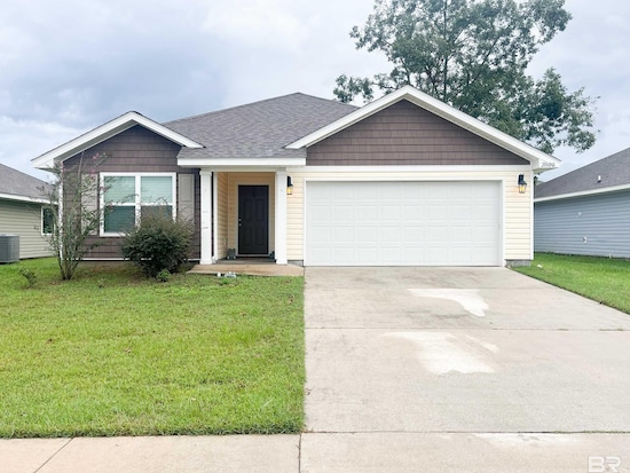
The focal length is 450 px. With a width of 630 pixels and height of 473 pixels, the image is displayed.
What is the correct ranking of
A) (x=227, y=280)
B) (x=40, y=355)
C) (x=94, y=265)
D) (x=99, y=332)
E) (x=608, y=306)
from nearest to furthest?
(x=40, y=355), (x=99, y=332), (x=608, y=306), (x=227, y=280), (x=94, y=265)

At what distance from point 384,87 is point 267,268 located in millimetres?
20515

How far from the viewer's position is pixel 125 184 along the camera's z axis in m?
11.3

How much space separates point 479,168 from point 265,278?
613 centimetres

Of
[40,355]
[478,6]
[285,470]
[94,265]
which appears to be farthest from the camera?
[478,6]

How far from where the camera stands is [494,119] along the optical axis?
25.4m

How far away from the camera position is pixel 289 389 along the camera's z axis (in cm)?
399

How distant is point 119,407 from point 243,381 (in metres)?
1.06

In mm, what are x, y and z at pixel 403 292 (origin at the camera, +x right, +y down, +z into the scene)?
(1665, 1056, 8568)

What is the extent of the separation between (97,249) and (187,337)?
7.02 meters

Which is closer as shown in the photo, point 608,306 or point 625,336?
point 625,336

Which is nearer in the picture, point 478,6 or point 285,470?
point 285,470

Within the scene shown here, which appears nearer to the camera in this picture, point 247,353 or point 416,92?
point 247,353

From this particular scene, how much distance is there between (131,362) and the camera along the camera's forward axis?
4617mm

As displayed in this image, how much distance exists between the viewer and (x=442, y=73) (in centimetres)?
2698

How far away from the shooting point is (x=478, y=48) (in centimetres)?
2667

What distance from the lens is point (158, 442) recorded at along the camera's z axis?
10.2 ft

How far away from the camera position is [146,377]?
13.8ft

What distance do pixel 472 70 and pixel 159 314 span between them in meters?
25.8

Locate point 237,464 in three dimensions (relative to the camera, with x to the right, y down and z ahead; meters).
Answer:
(-0.49, 1.45, 2.86)

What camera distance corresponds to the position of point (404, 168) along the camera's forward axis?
11499mm

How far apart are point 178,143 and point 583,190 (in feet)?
48.8

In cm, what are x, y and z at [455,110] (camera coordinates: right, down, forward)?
(345, -310, 1120)
